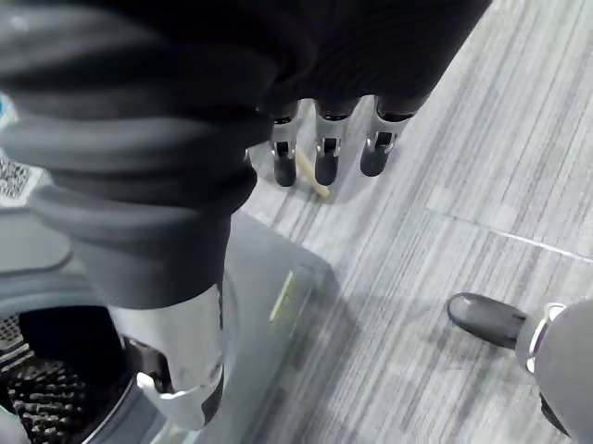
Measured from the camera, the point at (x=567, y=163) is 49.8 cm away.
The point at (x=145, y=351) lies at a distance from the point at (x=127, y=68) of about 5.2 cm.
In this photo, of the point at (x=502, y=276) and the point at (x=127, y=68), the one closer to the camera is the point at (x=127, y=68).
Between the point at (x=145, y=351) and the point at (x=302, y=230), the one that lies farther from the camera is the point at (x=302, y=230).
